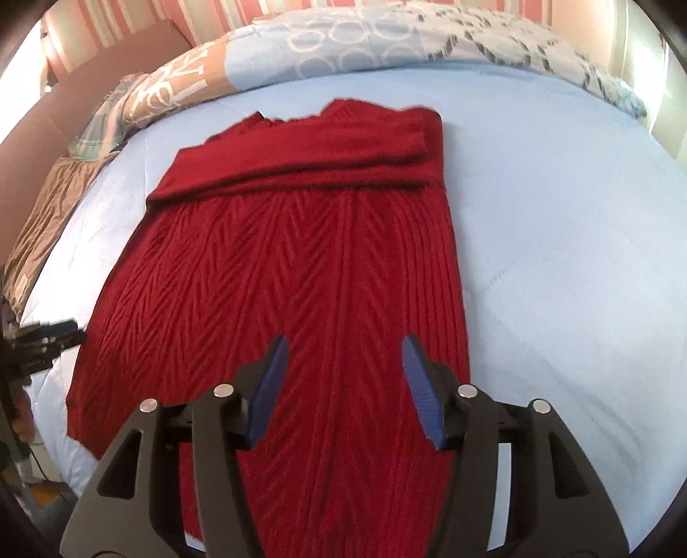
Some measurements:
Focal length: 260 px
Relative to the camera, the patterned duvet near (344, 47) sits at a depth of 17.1 in.
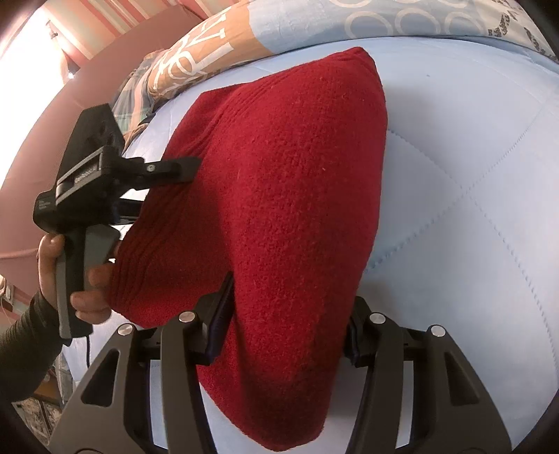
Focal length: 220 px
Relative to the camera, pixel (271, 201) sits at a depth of 3.6 in.
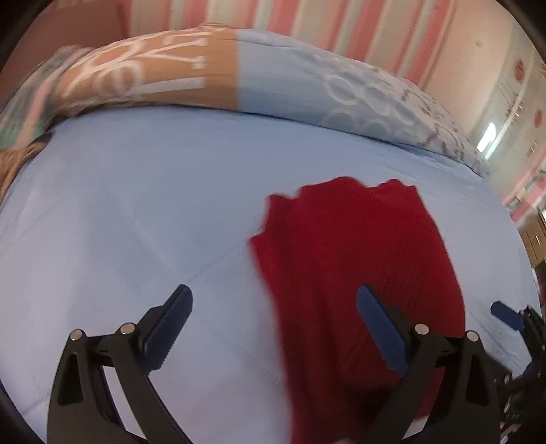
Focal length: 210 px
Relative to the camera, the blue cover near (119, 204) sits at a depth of 8.7 in.
